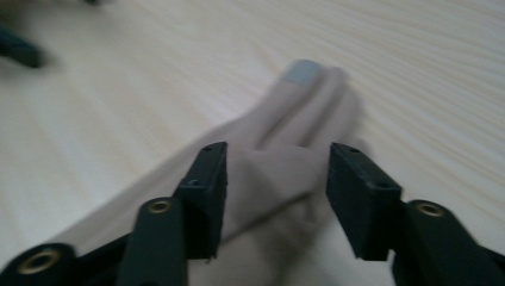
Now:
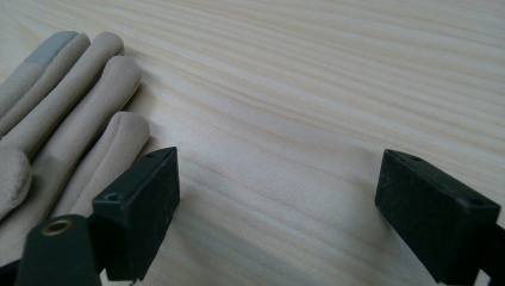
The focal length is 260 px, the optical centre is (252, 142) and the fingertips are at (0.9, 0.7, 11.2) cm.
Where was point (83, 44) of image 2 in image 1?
[321, 74]
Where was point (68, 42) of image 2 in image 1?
[313, 70]
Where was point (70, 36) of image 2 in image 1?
[313, 65]
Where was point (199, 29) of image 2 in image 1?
[400, 75]
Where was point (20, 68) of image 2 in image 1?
[281, 85]
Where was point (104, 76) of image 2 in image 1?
[340, 104]
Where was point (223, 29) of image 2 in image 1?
[421, 80]
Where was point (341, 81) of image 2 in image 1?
out of view
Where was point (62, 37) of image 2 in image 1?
[308, 65]
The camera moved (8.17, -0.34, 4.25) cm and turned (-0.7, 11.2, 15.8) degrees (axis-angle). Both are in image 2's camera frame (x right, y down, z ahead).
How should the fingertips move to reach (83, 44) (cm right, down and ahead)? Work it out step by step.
Match in image 1: (321, 74)
Lens distortion: small
Corrected for the turn = (321, 74) rotated by (0.7, -11.2, -15.8) degrees = (249, 63)
Parallax in x = 249 - 83 = 166 px
Pixels from centre = 249 - 252 = -3 px
Depth = (focal length × move right - pixels from centre × move ahead) / parallax = (260 × 8.17 - (-3) × 4.25) / 166 = (2124.2 - (-12.75)) / 166 = 2136.95 / 166 = 12.9 cm
Right of the camera = (x - centre x) × depth / focal length = (83 - 252) × 12.9 / 260 = -8.4 cm
Down from the camera = (y - centre y) × depth / focal length = (44 - 142) × 12.9 / 260 = -4.9 cm
Offset = (right, down, depth) - fingertips = (-8.4, -4.9, 12.9) - (0.9, 0.7, 11.2) = (-9.3, -5.6, 1.7) cm
Between the fingers? no
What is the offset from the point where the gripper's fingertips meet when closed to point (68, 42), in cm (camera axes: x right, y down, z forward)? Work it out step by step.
Match in image 1: (313, 70)
Lens distortion: small
Corrected for the turn = (313, 70) rotated by (0.7, -11.2, -15.8) degrees = (240, 61)
Parallax in x = 240 - 68 = 172 px
Pixels from centre = 240 - 252 = -12 px
Depth = (focal length × move right - pixels from centre × move ahead) / parallax = (260 × 8.17 - (-12) × 4.25) / 172 = (2124.2 - (-51)) / 172 = 2175.2 / 172 = 12.6 cm
Right of the camera = (x - centre x) × depth / focal length = (68 - 252) × 12.6 / 260 = -8.9 cm
Down from the camera = (y - centre y) × depth / focal length = (42 - 142) × 12.6 / 260 = -4.8 cm
Offset = (right, down, depth) - fingertips = (-8.9, -4.8, 12.6) - (0.9, 0.7, 11.2) = (-9.8, -5.5, 1.4) cm
Between the fingers? no
